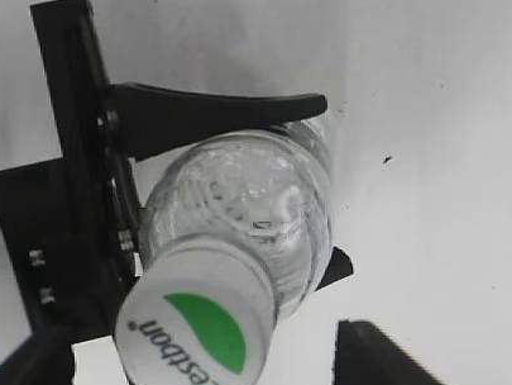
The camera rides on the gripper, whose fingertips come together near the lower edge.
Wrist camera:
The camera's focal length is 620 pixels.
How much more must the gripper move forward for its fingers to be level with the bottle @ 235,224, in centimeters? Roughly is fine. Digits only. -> 6
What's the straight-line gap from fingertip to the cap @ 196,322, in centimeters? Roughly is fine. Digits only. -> 1
